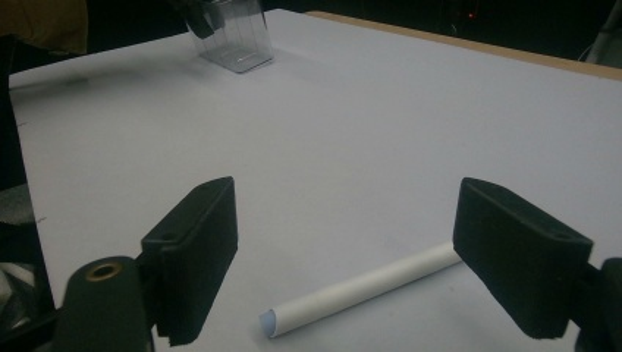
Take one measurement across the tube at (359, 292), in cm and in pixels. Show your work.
True span ≈ 1.1 cm
Edge pixels: (354, 279), (362, 300)
Span in pixels = √((362 − 354)² + (300 − 279)²) = 22 px
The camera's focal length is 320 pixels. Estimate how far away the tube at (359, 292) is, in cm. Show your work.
Depth = focal length × true span ÷ span in pixels = 320 × 1.1 ÷ 22 = 16.0 cm
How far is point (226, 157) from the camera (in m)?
0.270
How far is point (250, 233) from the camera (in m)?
0.201
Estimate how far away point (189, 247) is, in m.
0.064
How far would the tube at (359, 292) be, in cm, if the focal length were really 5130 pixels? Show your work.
Depth = focal length × true span ÷ span in pixels = 5130 × 1.1 ÷ 22 = 256.5 cm
